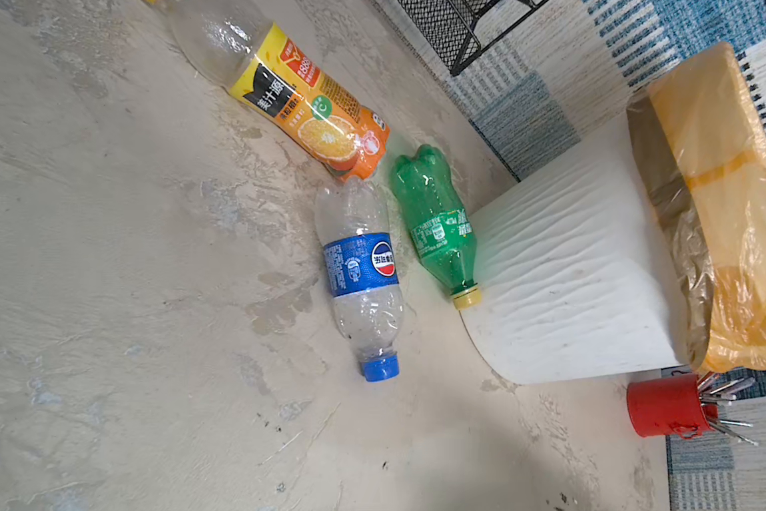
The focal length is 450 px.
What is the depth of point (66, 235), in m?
0.265
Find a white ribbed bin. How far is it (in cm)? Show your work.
Location: (582, 308)
Edge pixels: (483, 292), (662, 235)
Apparent span = √((662 − 483)² + (292 − 235)²) = 188 px
Real span ≈ 18.2 cm
Depth = focal length × real span / apparent span = 450 × 18.2 / 188 = 43.6 cm
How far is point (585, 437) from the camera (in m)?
0.651
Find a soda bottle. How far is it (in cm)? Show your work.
Location: (236, 45)
Edge pixels: (230, 94), (284, 34)
Apparent span = √((284 − 230)² + (94 − 34)²) = 81 px
Real span ≈ 5.9 cm
Depth = focal length × real span / apparent span = 450 × 5.9 / 81 = 32.8 cm
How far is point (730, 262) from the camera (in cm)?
31.5
